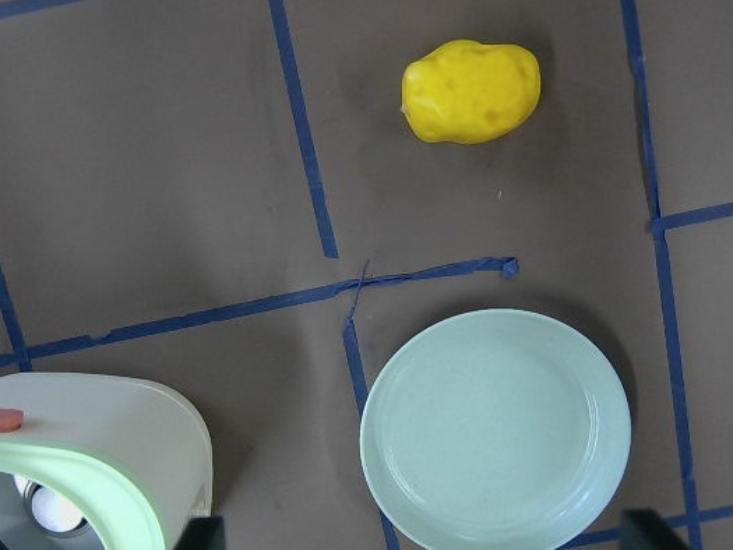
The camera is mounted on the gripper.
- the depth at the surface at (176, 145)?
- 463 millimetres, roughly.
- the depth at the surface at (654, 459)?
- 499 millimetres, roughly.
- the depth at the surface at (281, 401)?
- 494 millimetres, roughly.
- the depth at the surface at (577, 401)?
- 484 millimetres, roughly.
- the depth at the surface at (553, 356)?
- 474 millimetres, roughly.
